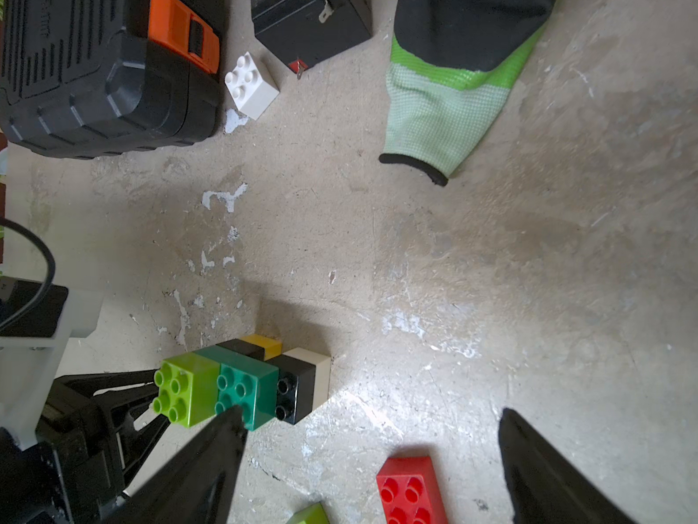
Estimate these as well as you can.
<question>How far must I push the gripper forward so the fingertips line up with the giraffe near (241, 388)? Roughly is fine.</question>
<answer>around 6 centimetres</answer>
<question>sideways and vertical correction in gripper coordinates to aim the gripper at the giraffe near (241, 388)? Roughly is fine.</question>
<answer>left 7 centimetres and down 6 centimetres</answer>
